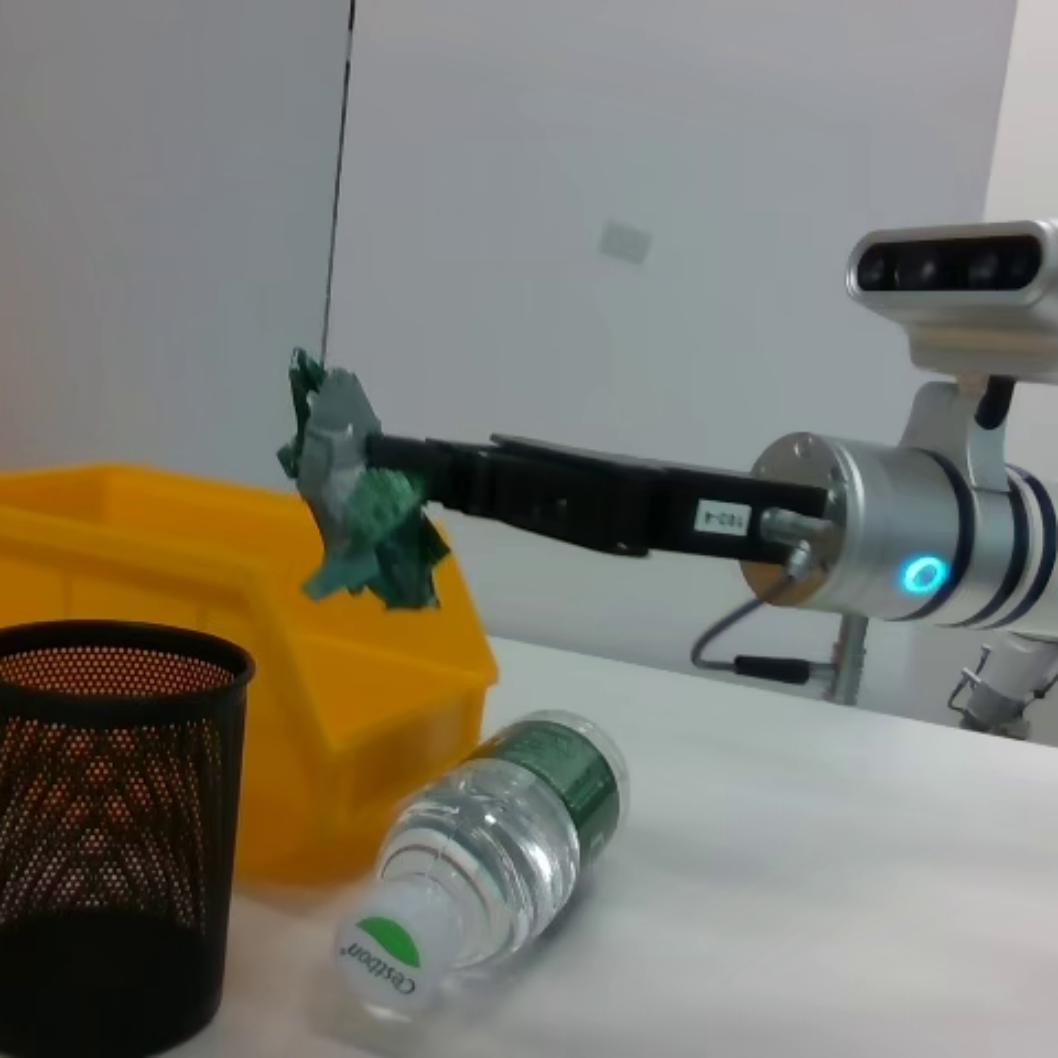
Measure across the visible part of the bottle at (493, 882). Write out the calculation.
True size ≈ 6.0 cm
Edge pixels: (424, 789), (537, 941)
Size in the image = √((537 − 424)² + (941 − 789)²) = 189 px
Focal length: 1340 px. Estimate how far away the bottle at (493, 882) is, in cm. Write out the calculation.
Distance from the camera = focal length × true size ÷ size in the image = 1340 × 6.0 ÷ 189 = 42.5 cm
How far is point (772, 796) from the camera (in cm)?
63.7
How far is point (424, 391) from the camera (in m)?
0.895
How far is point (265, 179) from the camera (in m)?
0.810
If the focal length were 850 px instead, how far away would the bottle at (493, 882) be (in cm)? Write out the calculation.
Distance from the camera = focal length × true size ÷ size in the image = 850 × 6.0 ÷ 189 = 27.0 cm
